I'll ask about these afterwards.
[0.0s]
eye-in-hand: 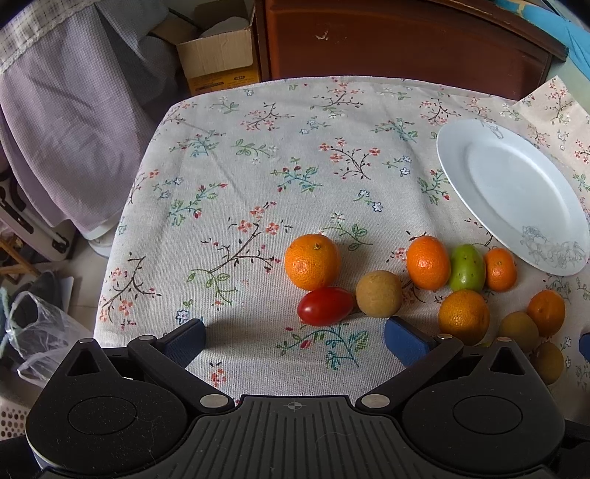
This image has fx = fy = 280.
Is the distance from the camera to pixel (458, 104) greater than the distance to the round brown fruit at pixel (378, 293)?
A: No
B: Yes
B

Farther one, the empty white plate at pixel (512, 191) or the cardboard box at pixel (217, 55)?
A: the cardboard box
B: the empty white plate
A

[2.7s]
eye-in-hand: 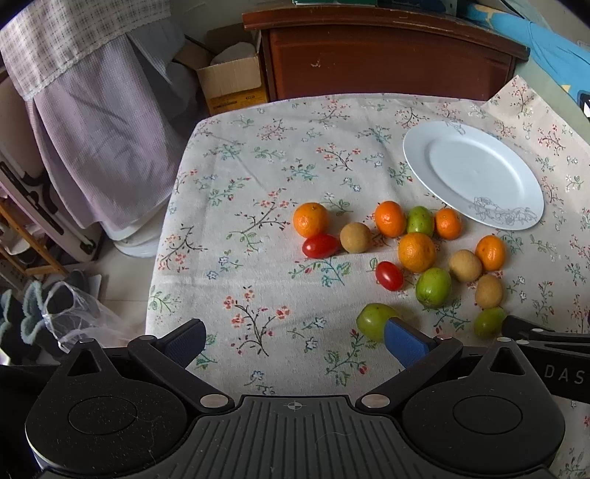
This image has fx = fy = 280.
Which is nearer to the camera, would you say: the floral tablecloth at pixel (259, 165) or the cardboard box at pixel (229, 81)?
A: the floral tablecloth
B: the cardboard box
A

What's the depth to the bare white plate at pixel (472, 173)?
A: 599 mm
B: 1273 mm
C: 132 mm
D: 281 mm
D

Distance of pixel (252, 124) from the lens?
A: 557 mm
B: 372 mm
B

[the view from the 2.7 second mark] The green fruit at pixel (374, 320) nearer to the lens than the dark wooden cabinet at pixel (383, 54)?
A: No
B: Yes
B

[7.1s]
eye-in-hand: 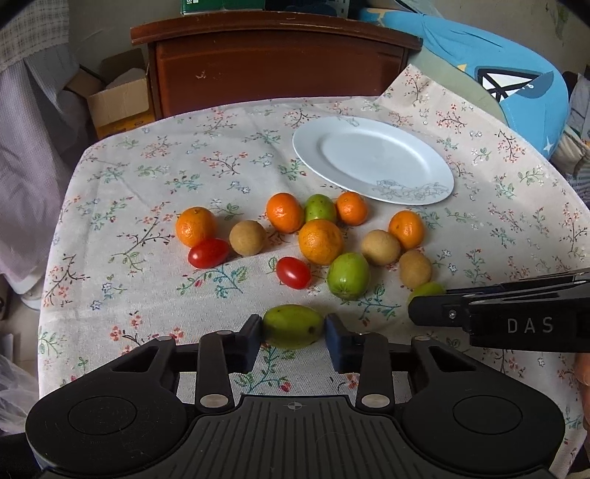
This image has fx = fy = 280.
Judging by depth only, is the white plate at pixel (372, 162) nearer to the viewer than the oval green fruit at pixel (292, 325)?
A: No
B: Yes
A

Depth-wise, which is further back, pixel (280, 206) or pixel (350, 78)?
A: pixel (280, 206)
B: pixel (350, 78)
B

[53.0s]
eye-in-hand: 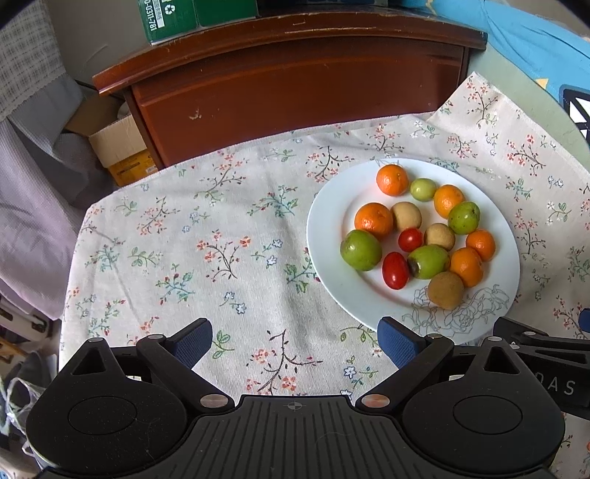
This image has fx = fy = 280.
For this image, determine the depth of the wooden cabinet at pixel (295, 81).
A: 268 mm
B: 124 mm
A

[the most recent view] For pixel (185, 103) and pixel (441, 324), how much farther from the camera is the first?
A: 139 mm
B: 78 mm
B

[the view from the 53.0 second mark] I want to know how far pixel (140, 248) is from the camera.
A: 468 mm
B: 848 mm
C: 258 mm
C

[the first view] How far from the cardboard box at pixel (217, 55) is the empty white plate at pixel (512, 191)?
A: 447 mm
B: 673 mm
A

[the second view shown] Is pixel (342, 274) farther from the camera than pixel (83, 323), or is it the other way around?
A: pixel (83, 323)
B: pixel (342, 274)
A

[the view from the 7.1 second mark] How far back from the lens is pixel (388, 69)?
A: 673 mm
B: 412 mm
B

